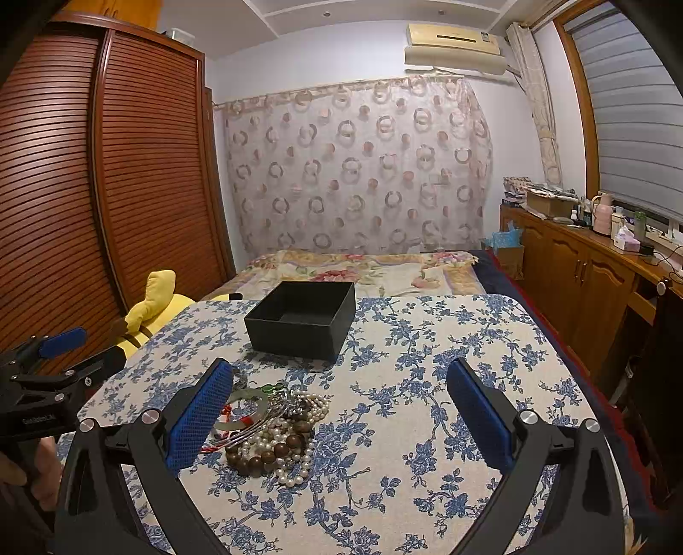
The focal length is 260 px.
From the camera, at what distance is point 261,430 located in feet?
0.720

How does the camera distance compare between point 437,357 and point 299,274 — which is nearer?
point 437,357

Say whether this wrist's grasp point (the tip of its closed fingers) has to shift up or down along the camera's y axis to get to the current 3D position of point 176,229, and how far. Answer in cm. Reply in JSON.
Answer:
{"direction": "up", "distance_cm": 31.2}

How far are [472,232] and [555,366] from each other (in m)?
2.051

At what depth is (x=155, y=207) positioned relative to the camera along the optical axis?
0.888 m

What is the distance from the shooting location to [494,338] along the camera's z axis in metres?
0.325

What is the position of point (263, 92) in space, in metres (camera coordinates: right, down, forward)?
(-0.689, -1.744, 1.794)

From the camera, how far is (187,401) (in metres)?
0.074

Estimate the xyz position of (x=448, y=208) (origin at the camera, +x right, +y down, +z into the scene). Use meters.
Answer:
(0.898, -0.660, 1.996)

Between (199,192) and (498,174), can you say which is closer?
(199,192)

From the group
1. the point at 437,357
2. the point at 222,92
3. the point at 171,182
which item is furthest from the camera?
the point at 222,92

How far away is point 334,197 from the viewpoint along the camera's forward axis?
211.9 centimetres

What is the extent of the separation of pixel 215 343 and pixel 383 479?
33.2 centimetres

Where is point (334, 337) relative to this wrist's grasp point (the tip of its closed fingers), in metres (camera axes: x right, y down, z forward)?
(-0.008, 0.024, 0.194)

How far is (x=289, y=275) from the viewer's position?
1.382m

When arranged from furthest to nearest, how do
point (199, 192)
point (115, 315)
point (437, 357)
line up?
point (199, 192)
point (115, 315)
point (437, 357)

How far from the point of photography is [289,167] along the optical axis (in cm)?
205.3

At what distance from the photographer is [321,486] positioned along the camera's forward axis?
0.580ft

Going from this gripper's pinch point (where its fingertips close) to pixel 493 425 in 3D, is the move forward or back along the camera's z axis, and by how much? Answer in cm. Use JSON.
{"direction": "back", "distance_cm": 6.5}

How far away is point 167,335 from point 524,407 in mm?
573

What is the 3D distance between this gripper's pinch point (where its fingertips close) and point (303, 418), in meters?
0.141

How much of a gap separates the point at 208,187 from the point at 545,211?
81.12 inches

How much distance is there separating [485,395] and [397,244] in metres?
2.214

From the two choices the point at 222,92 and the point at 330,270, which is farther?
the point at 222,92

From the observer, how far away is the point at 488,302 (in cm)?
41.5

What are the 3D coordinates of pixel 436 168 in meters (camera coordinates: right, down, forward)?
(0.778, -0.972, 1.881)

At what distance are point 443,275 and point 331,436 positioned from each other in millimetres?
1125
